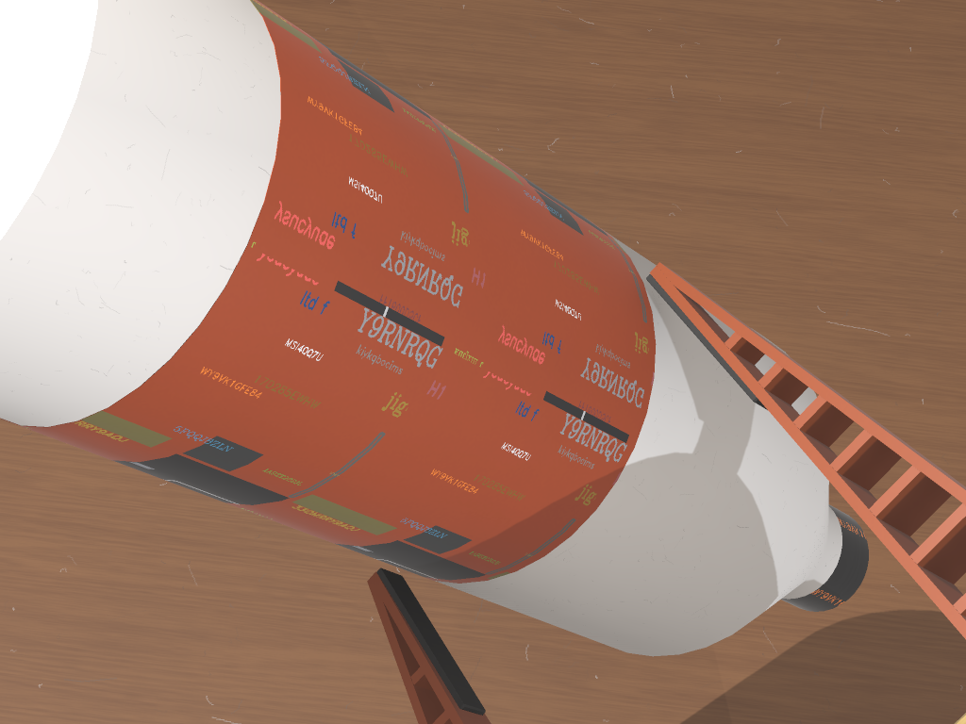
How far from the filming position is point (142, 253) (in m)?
0.291

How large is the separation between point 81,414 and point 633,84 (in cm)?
52.1

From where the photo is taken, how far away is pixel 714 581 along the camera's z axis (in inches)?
16.81

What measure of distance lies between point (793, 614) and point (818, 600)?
0.400 feet

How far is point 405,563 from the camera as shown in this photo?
391 millimetres

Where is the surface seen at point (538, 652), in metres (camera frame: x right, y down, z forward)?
(0.018, 0.098, 0.624)

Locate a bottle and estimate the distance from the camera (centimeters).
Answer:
[376,333], 32.9 centimeters

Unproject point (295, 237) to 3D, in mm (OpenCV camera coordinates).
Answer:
(-31, -21, 311)

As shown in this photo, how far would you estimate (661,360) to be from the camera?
39.3cm

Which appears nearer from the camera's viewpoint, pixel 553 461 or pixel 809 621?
pixel 553 461

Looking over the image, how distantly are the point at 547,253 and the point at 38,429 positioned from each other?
105 mm

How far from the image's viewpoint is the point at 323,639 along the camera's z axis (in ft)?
2.052

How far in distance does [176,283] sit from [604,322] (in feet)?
0.357

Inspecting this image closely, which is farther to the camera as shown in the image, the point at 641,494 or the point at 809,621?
the point at 809,621

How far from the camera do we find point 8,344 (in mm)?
292

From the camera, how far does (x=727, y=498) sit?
41.5 centimetres

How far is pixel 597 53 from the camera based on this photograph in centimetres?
81.4

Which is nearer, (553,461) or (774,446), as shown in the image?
(553,461)
